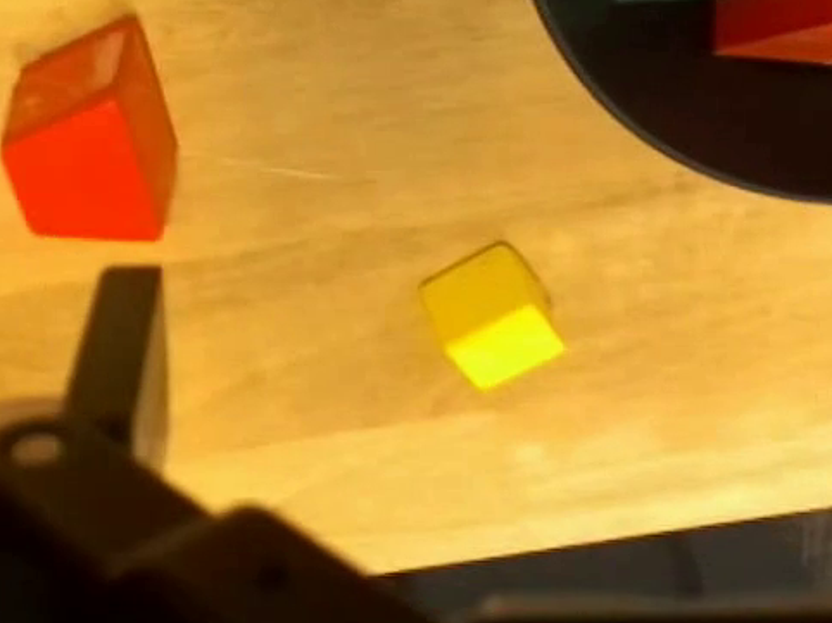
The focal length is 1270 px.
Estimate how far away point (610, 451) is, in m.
0.370
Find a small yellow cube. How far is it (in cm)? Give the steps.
Pixel: (492, 316)
Opposite edges: (460, 259), (524, 375)
Span in the image = √((524 − 460)² + (375 − 259)²) = 132 px
Real span ≈ 3.6 cm
Distance = focal length × real span ÷ span in the image = 1270 × 3.6 ÷ 132 = 34.6 cm
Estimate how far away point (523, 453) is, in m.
0.371
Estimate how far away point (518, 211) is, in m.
0.324
